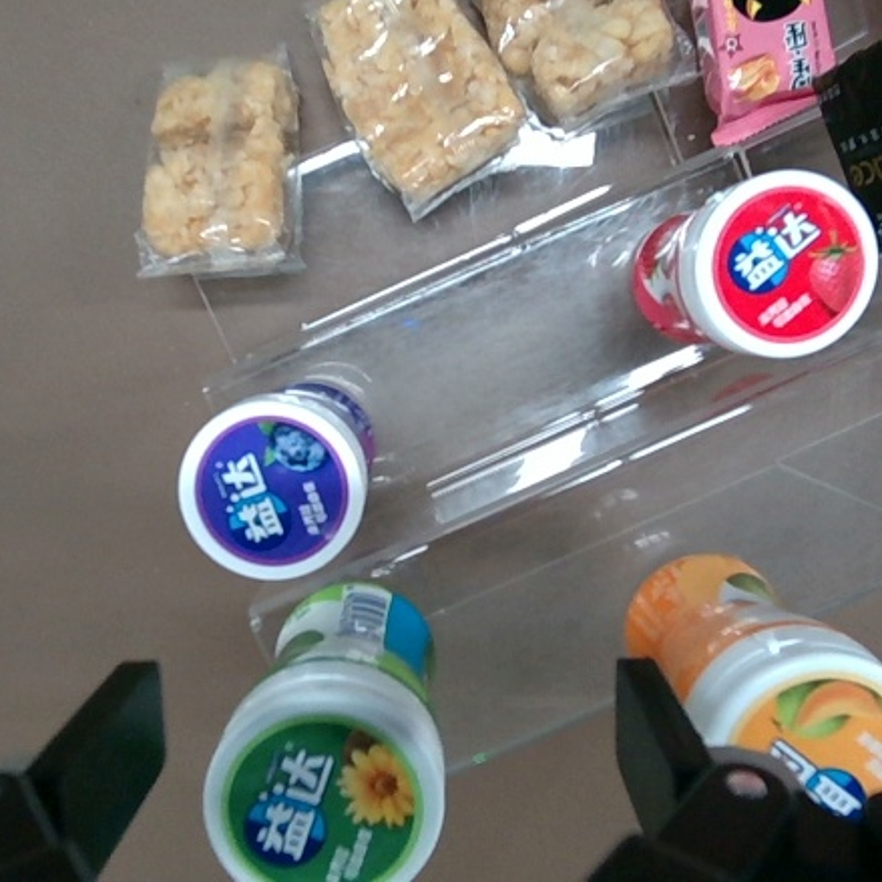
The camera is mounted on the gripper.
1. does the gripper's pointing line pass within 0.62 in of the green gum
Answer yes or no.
No
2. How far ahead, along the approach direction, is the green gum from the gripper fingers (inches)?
0.5 in
